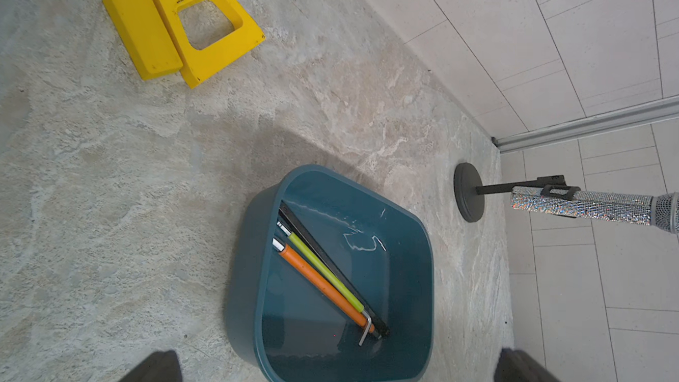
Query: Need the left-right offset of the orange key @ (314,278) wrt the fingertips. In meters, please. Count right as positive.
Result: -0.026
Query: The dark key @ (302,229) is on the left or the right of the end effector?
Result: left
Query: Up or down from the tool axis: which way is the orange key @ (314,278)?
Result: down
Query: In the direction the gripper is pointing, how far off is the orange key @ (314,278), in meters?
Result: 0.194
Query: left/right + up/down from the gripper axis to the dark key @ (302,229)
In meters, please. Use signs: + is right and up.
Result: -0.038, -0.117
